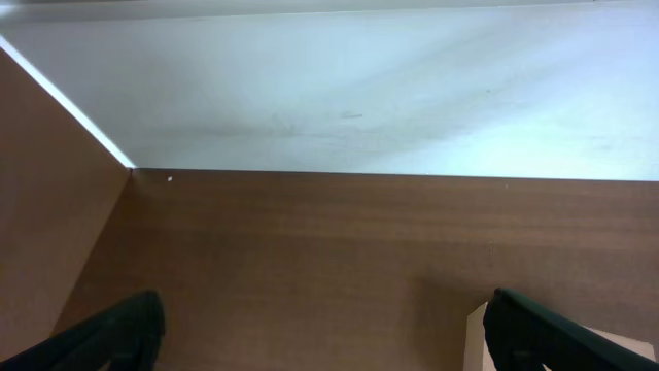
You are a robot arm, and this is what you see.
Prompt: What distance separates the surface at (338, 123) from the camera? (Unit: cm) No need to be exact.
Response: Around 61cm.

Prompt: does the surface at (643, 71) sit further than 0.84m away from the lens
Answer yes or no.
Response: no

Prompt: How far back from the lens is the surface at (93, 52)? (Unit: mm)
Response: Close to 523mm.

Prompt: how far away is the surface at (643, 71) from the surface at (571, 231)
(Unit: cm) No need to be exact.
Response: Approximately 29cm.

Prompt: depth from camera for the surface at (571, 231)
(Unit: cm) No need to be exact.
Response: 62cm from the camera.

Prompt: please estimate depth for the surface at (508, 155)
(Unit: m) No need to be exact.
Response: Estimated at 0.64m.

